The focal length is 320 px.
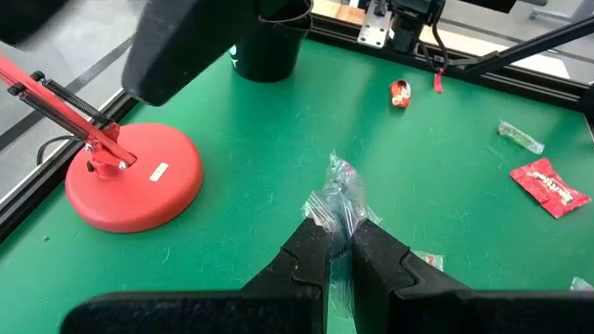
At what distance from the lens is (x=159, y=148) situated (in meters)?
0.398

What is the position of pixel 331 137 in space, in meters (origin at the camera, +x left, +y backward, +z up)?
(-0.051, -0.476, 0.043)

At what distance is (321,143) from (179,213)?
8.35 inches

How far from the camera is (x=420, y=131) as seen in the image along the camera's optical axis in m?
0.501

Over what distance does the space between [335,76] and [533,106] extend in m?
0.366

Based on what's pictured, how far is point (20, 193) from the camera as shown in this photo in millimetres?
360

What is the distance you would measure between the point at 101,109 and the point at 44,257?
0.676ft

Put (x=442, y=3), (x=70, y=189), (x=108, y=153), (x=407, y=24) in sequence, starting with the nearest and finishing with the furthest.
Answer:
(x=108, y=153) < (x=70, y=189) < (x=442, y=3) < (x=407, y=24)

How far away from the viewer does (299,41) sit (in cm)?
50.3

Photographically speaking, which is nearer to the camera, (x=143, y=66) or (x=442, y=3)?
(x=143, y=66)

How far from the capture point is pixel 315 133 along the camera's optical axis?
1.567 feet

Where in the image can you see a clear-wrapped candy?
(336, 201)

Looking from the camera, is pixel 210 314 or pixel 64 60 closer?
pixel 210 314

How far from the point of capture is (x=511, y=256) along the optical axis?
0.381m

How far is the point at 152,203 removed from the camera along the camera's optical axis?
357 mm

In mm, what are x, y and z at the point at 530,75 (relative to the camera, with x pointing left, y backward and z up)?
(-453, -608, 178)

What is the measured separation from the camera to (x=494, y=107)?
1.827 feet

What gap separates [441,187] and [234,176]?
279 millimetres
